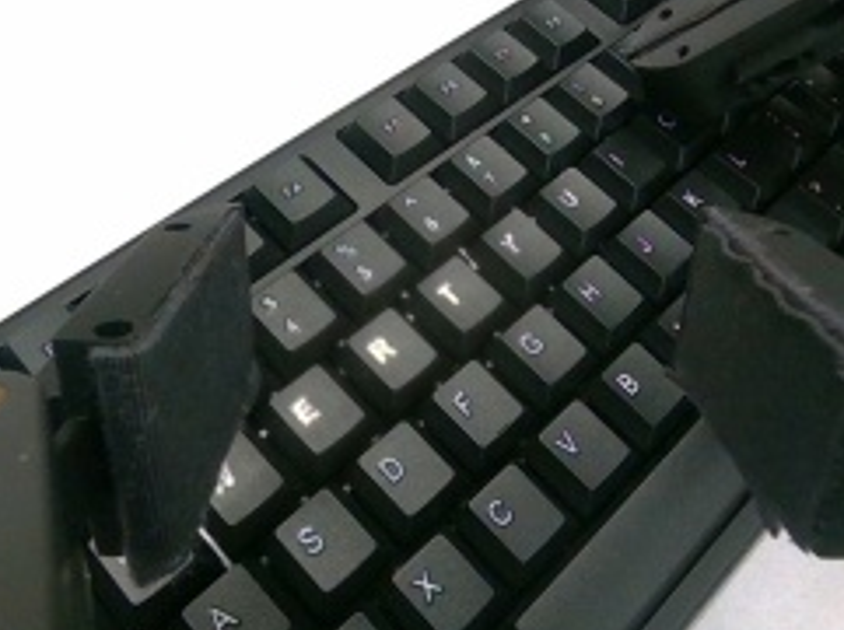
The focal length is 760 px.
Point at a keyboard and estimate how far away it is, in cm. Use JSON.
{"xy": [481, 519], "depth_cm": 13.4}
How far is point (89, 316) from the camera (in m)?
0.080
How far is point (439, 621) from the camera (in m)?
0.125
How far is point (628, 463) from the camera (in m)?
0.144
